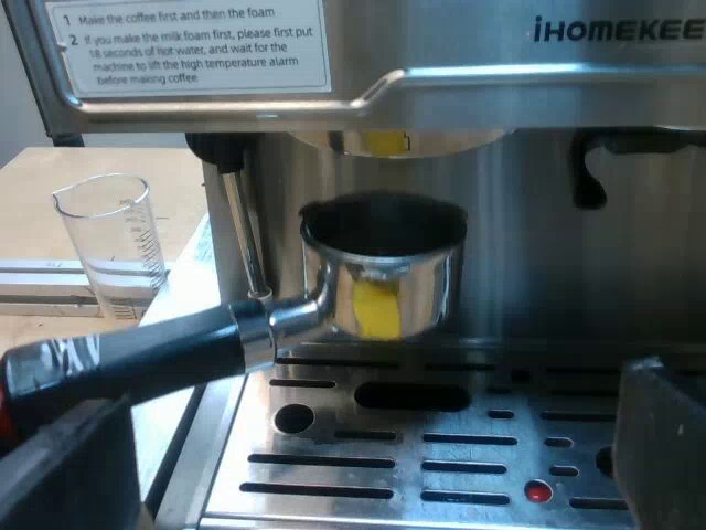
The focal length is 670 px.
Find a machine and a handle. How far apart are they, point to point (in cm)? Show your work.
Machine: at (545, 116), depth ≈ 17.5 cm
Handle: at (146, 363), depth ≈ 21.9 cm
Difference across the image ≈ 13.6 cm
Depth difference = 21.9 - 17.5 = 4.4 cm
Straight-line distance = √(difference across the image² + depth difference²) = √(13.6² + 4.4²) = 14.3 cm
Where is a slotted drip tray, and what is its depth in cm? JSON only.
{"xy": [415, 438], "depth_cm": 31.2}
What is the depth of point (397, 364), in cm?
35.2
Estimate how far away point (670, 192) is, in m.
0.31
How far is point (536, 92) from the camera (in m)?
0.17
